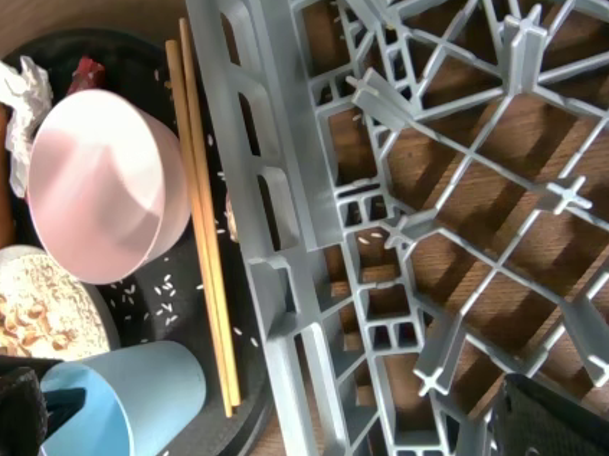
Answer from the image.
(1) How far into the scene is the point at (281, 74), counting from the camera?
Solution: The distance from the camera to the point at (281, 74) is 0.232 meters.
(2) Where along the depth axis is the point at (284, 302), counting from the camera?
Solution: In camera coordinates, the point at (284, 302) has a depth of 0.197 meters.
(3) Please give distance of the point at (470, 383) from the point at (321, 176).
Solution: A straight line from the point at (470, 383) to the point at (321, 176) would be 0.132 meters long.
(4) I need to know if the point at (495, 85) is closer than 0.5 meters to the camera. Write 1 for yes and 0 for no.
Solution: 1
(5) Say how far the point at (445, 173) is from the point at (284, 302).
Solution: The Euclidean distance from the point at (445, 173) to the point at (284, 302) measures 0.112 meters.
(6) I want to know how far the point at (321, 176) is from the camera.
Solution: In camera coordinates, the point at (321, 176) has a depth of 0.247 meters.
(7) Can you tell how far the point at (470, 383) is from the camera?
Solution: The point at (470, 383) is at a depth of 0.250 meters.
